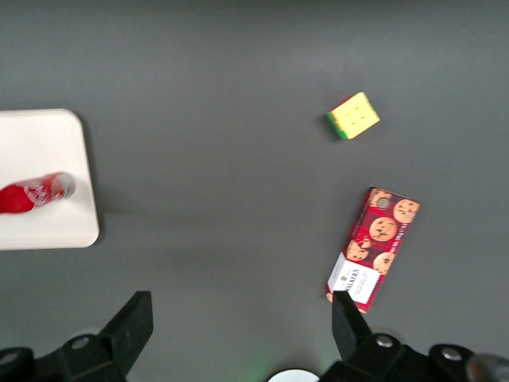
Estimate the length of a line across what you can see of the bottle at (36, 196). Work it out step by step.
Physical size ≈ 4.8 cm
Edges: (33, 179), (39, 206)
Size in pixels = √((39 − 33)² + (206 − 179)²) = 28 px
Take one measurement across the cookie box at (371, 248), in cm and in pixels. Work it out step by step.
Physical size ≈ 9.3 cm
Edges: (348, 238), (394, 259)
Size in pixels = √((394 − 348)² + (259 − 238)²) = 51 px
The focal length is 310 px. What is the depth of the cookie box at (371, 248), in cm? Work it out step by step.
Distance = focal length × physical size / size in pixels = 310 × 9.3 / 51 = 56.5 cm
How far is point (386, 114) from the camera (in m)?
0.556
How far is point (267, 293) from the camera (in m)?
0.641
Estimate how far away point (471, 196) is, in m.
0.587
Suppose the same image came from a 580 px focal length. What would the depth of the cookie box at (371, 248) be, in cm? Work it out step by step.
Distance = focal length × physical size / size in pixels = 580 × 9.3 / 51 = 105.8 cm
